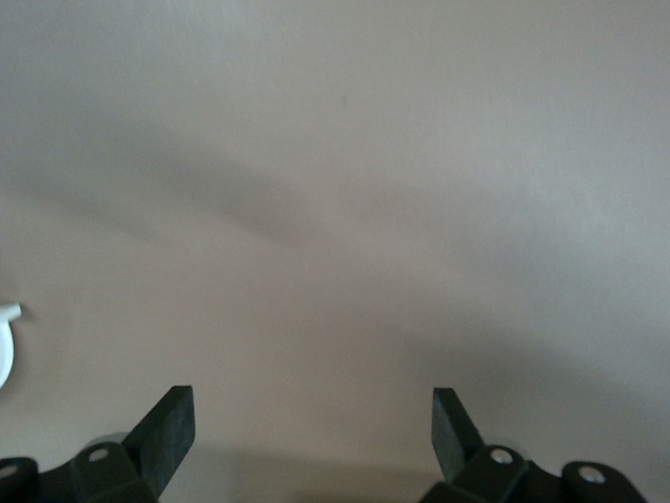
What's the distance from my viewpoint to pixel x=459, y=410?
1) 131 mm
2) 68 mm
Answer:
1
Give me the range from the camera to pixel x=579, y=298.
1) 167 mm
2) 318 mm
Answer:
2
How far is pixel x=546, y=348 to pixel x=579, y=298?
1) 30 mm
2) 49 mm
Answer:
2
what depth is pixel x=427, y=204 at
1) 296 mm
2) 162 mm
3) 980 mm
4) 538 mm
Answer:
1
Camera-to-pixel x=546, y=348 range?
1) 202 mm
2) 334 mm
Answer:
2
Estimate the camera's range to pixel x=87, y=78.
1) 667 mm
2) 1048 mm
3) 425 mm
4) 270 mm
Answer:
4
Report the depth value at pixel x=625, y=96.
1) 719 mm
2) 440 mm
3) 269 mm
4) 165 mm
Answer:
3
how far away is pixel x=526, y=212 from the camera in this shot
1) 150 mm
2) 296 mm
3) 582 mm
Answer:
2
